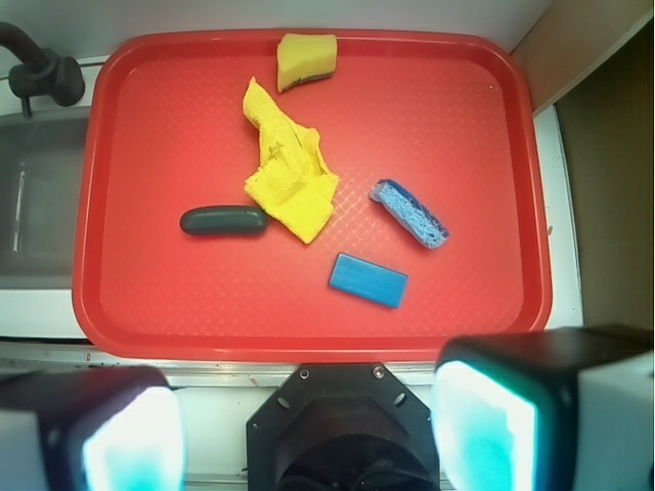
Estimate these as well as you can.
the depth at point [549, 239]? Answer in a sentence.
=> Its depth is about 0.303 metres.
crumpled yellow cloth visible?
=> Yes
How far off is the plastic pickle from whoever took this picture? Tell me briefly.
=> 0.277 metres.
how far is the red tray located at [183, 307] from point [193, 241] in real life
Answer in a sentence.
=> They're about 0.057 metres apart.
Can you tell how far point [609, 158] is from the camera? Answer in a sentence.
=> The camera is 0.267 metres from point [609, 158].
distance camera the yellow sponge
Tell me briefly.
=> 0.294 metres or so.
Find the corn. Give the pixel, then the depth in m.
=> I don't see any corn in this image.
